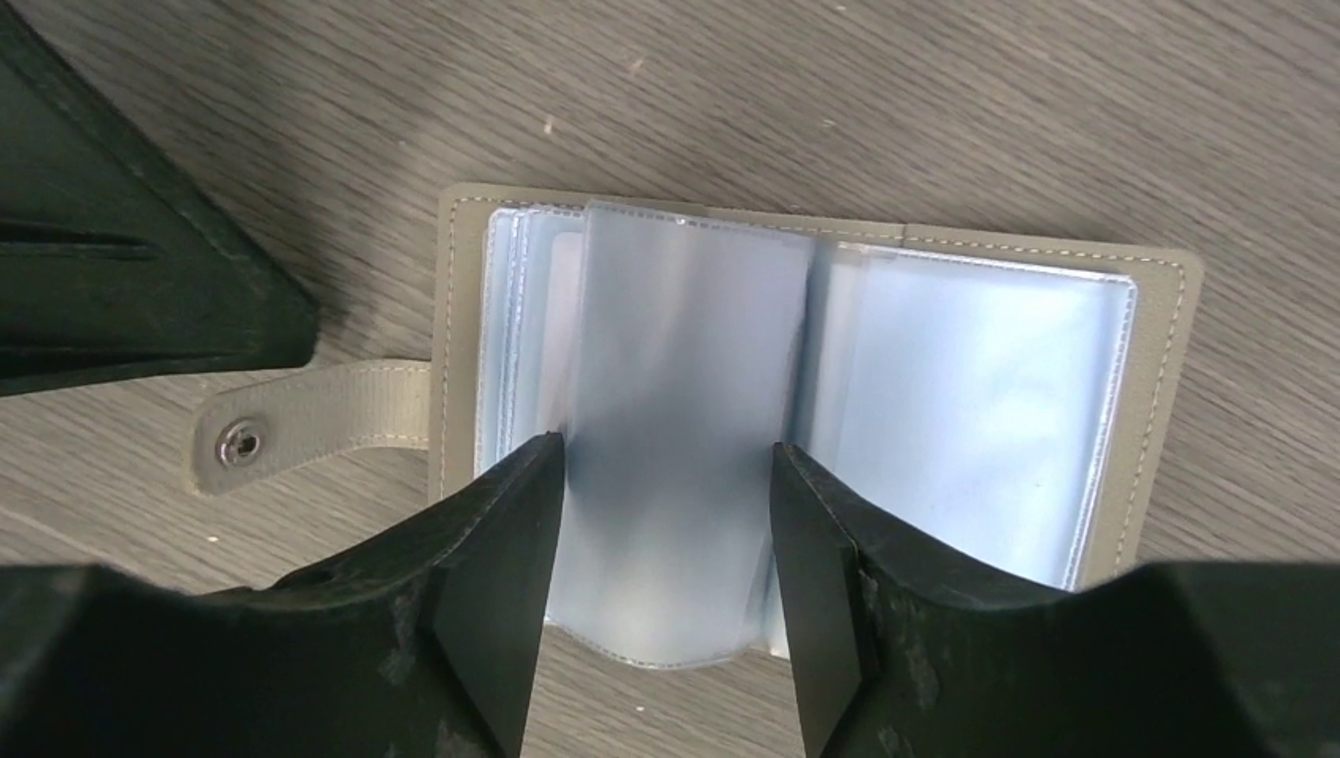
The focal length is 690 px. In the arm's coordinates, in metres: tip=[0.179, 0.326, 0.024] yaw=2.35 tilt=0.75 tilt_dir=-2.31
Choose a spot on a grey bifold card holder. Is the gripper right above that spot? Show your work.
Grey bifold card holder: at (681, 332)
Where the gripper would land: (659, 458)
Gap right in the image ≈ 0.005 m
Gap up in the image ≈ 0.028 m
Image right, in the arm's axes = (cos(yaw), sin(yaw)) = (cos(2.35), sin(2.35)) = (-0.703, 0.711)
Image up, in the arm's axes = (-sin(yaw), cos(yaw)) = (-0.711, -0.703)
Move = gap right × image right + gap up × image up = 0.005 × (-0.703, 0.711) + 0.028 × (-0.711, -0.703) = (-0.023, -0.016) m
Goal = tip + move = (0.179, 0.326) + (-0.023, -0.016) = (0.156, 0.310) m
Distance to move = √((-0.023)² + (-0.016)²) = 0.028 m
Lined up (within 0.02 m)? 0.028 ≥ 0.02, so no
